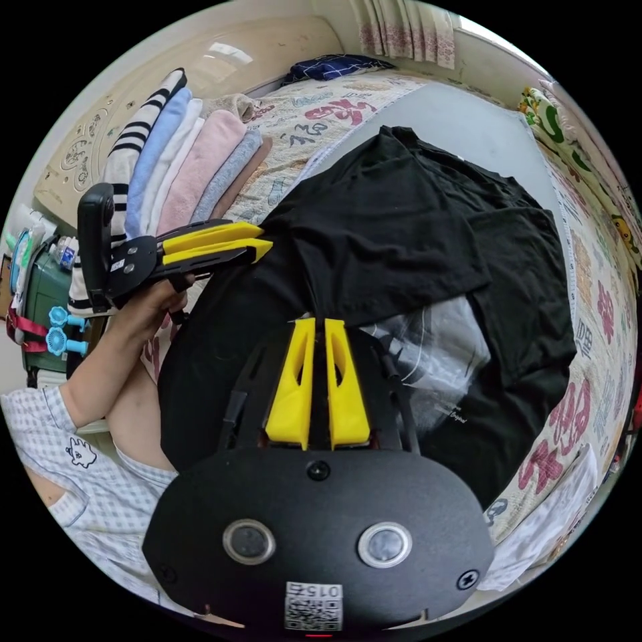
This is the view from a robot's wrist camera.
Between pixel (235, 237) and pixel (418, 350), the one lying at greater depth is pixel (235, 237).
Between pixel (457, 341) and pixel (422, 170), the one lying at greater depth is pixel (422, 170).
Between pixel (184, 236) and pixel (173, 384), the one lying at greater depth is pixel (173, 384).
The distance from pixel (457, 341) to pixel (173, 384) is 336 millimeters.
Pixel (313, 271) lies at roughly 177 millimeters from the camera.
